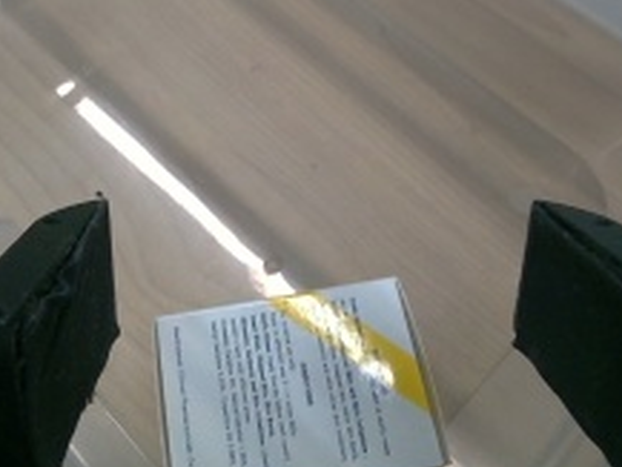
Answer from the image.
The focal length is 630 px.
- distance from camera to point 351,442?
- 5.5 inches
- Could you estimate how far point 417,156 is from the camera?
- 8.8 inches
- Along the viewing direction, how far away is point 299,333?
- 5.8 inches
